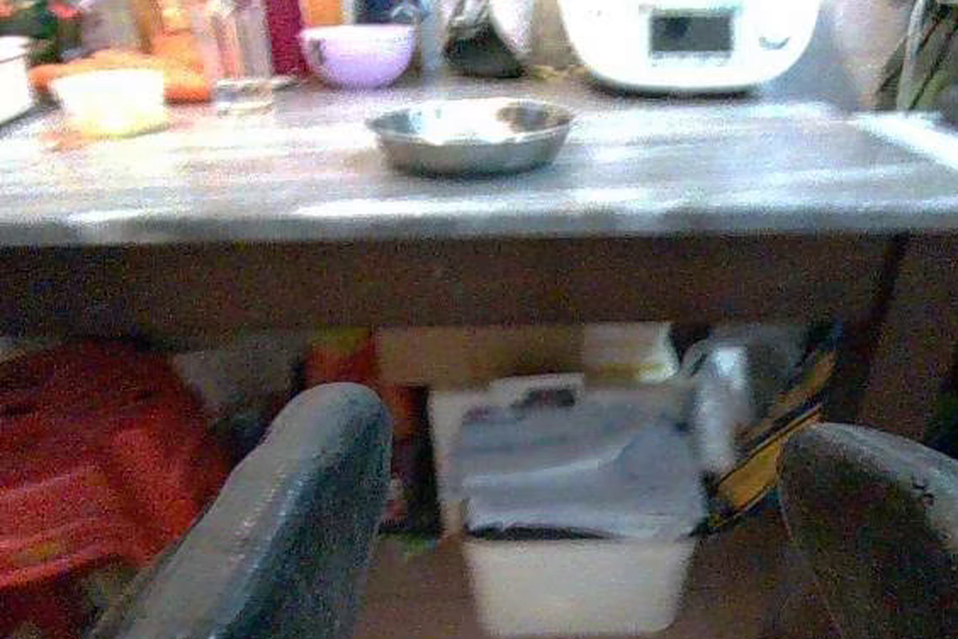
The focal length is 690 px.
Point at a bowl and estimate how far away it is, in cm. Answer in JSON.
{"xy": [345, 55], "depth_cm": 80.4}
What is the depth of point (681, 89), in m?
0.754
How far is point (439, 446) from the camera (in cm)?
106.0
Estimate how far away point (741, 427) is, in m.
1.029
